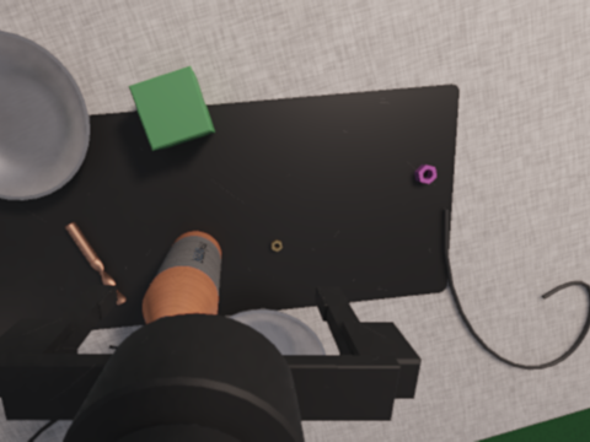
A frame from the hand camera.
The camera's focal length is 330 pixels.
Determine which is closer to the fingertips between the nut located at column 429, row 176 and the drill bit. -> drill bit
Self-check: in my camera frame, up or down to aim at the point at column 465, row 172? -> up
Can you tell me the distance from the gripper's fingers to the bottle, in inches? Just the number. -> 2.2
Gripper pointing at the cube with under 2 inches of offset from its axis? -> no
